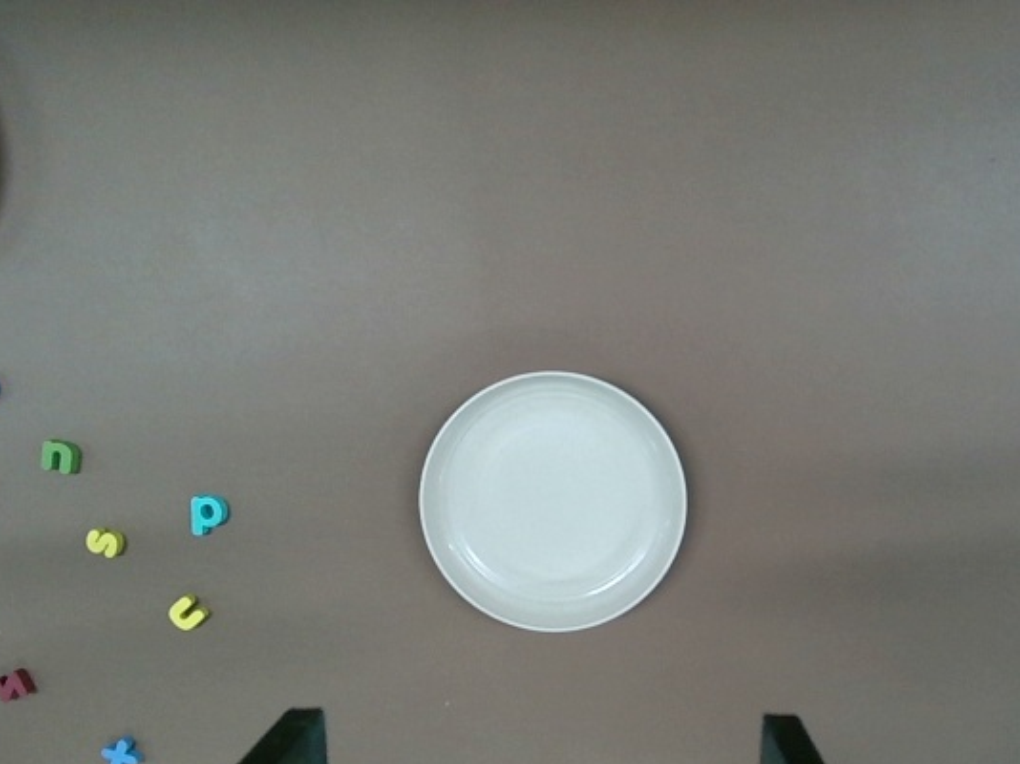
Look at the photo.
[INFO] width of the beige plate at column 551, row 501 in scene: 0.20 meters
